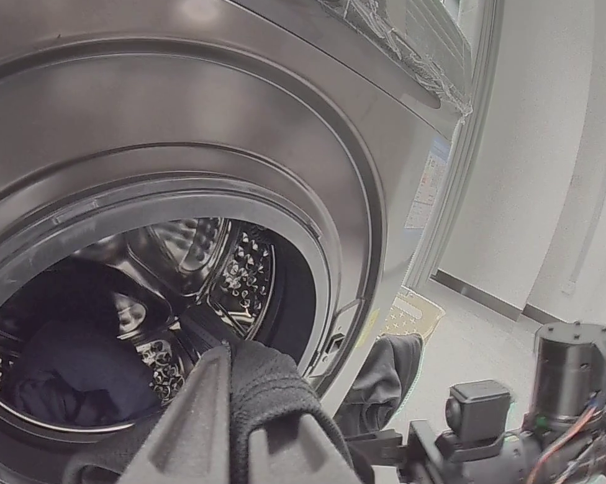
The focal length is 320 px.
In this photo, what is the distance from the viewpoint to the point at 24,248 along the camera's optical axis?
10.6 centimetres

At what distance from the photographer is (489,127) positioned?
1.976 metres

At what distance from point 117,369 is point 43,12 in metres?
0.384

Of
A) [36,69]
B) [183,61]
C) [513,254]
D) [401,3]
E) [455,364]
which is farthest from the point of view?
[513,254]

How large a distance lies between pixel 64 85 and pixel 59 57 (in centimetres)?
1.2

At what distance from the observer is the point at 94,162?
0.119 metres

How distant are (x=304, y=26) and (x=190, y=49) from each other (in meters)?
0.066

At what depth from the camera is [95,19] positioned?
8.6 centimetres

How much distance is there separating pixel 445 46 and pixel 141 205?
29.3 cm

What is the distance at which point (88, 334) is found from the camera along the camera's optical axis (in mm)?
356

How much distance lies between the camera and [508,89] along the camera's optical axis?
1860mm

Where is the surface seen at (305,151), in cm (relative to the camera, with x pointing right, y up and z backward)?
(0.2, 5.6, -19.9)

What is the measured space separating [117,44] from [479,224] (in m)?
2.375

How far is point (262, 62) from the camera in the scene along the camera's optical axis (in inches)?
5.75

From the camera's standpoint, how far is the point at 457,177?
1983mm

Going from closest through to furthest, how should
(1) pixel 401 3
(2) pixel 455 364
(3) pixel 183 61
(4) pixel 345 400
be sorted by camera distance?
1. (3) pixel 183 61
2. (1) pixel 401 3
3. (4) pixel 345 400
4. (2) pixel 455 364

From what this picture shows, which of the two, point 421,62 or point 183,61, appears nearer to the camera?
point 183,61

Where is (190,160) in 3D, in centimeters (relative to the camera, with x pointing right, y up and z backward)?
(-5.6, 4.0, -15.2)

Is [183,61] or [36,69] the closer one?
[36,69]

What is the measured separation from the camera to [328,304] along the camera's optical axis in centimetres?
30.5

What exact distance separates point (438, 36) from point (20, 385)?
1.836 feet

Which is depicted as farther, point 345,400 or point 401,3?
point 345,400

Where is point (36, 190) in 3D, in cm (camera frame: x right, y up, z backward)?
(-11.0, 1.8, -10.5)
